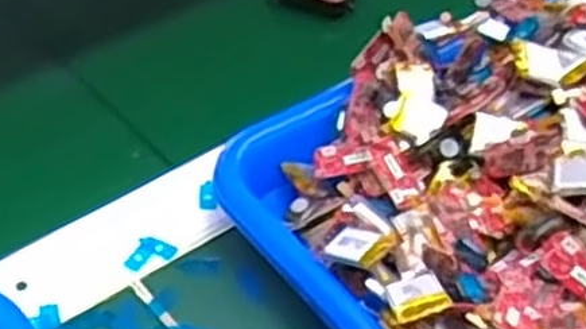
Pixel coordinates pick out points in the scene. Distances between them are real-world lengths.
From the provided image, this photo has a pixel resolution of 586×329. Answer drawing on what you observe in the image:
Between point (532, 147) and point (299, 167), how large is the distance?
0.095 m

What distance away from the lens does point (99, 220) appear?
0.411 meters

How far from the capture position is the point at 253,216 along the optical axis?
379 millimetres

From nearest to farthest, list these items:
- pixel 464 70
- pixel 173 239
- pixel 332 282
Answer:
pixel 332 282 → pixel 173 239 → pixel 464 70

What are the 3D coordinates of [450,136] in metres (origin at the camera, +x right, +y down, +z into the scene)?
(0.066, -0.011, 0.410)

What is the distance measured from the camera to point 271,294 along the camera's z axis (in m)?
0.391

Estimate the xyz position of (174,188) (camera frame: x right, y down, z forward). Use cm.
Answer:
(-5.3, 1.1, 42.7)

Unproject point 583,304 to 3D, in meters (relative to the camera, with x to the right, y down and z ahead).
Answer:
(0.100, 0.048, 0.337)

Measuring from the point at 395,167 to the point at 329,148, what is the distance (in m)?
0.030

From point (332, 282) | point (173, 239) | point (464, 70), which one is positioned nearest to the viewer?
point (332, 282)

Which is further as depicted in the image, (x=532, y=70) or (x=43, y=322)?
(x=532, y=70)

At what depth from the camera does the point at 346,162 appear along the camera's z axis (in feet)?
1.326

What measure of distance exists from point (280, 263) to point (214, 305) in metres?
0.037

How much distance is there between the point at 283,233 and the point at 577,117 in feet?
0.428

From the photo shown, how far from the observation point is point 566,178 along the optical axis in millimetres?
379

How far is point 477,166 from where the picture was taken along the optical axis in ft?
1.288

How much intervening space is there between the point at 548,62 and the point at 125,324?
8.05 inches

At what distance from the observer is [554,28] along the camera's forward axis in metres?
0.429

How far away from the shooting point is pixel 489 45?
0.462m

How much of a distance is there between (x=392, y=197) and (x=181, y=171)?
0.333 feet

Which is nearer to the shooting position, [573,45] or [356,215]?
[356,215]

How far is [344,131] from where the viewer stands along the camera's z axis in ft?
1.355
